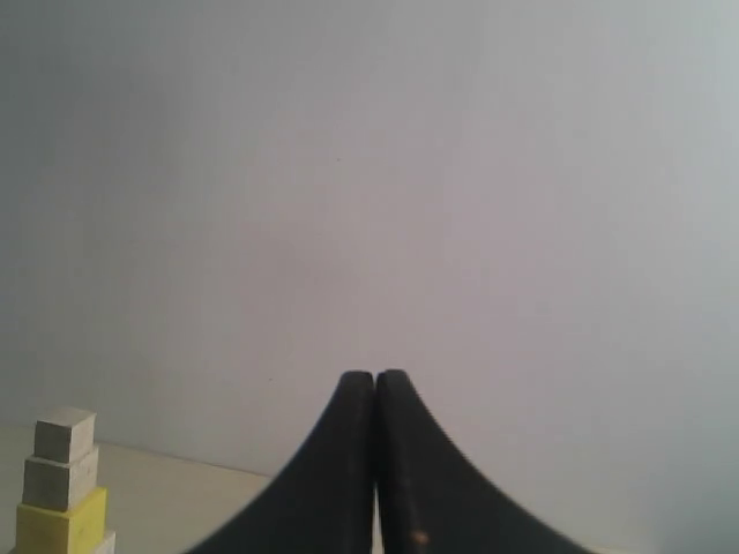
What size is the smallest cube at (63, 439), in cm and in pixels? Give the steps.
True span ≈ 5.7 cm
Endpoints: (62, 462), (66, 408)
Apparent span = sqrt((66 - 62)^2 + (462 - 408)^2) = 54 px
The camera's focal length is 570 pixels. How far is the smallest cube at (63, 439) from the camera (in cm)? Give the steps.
Distance = focal length * true span / apparent span = 570 * 5.7 / 54 = 60.2 cm
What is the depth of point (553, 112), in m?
0.827
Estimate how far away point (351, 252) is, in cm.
89.0
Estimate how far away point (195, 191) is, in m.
0.909
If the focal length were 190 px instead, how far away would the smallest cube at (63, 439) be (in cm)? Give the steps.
Distance = focal length * true span / apparent span = 190 * 5.7 / 54 = 20.1 cm
